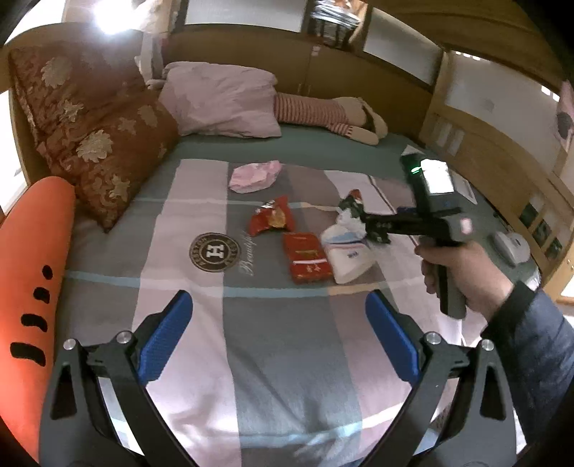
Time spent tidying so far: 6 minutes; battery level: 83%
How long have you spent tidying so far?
6 minutes
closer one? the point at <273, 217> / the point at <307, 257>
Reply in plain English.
Looks like the point at <307, 257>.
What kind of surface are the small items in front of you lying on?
They are lying on a bed or similar soft, fabric-covered surface.
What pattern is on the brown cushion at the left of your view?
Pale floral motifs
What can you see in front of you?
There are cushions, a striped soft object, several small crumpled items, a dark round object, and a person's hand holding a device.
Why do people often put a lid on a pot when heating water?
A lid traps heat, so the water boils sooner.
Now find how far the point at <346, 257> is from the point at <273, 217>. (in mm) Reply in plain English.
Looks like 146 mm.
